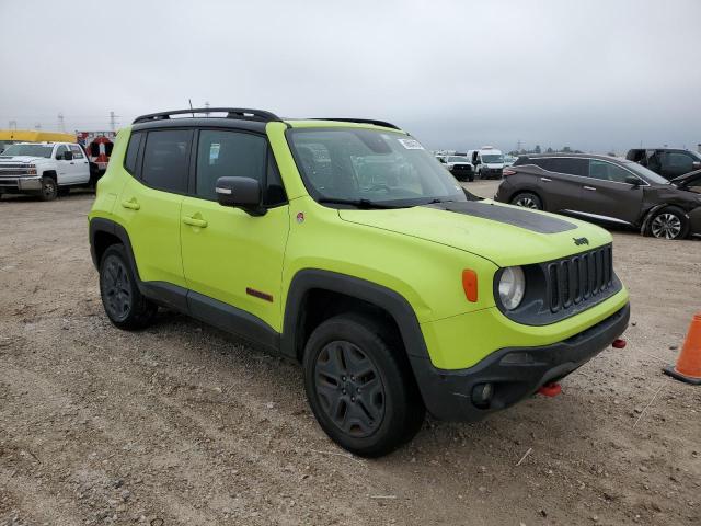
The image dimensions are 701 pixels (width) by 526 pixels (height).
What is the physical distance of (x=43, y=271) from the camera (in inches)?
294

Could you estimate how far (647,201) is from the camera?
1060 cm

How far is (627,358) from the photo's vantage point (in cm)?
456

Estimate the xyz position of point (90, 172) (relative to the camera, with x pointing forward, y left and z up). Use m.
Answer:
(19.47, 9.28, 3.22)

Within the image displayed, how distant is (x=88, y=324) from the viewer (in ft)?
17.1

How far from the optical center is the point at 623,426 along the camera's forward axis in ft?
11.4

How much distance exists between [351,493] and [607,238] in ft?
7.09

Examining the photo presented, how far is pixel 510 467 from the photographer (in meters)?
3.05

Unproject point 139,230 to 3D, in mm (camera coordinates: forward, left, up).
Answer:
(4422, 1708, 262)

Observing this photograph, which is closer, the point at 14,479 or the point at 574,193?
the point at 14,479

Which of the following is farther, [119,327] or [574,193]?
[574,193]

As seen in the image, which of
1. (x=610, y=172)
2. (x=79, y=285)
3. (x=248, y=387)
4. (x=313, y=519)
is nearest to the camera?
(x=313, y=519)

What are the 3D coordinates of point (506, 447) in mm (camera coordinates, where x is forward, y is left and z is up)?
(3236, -925, -1094)

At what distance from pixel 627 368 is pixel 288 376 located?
2689 mm

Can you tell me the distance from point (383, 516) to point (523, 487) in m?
0.79

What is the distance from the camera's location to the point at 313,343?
312 cm

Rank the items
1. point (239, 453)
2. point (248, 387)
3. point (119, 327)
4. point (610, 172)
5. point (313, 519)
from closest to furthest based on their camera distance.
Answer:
point (313, 519) < point (239, 453) < point (248, 387) < point (119, 327) < point (610, 172)

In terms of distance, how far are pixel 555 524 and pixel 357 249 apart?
5.39 ft

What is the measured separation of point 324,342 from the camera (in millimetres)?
3068

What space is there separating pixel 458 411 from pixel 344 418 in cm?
77

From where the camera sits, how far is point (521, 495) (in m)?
2.81

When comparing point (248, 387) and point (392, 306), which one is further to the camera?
point (248, 387)

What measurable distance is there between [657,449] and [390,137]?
106 inches
